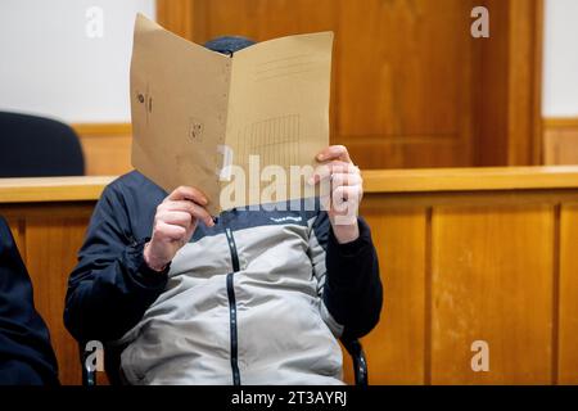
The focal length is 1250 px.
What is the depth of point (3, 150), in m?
3.482
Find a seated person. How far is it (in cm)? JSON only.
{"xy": [224, 284], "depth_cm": 258.5}
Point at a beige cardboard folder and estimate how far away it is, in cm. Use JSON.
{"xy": [226, 112], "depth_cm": 225.9}
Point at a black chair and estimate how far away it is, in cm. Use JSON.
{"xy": [116, 365], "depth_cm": 266.9}
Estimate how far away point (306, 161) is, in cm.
238.7
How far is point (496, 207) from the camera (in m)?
3.040
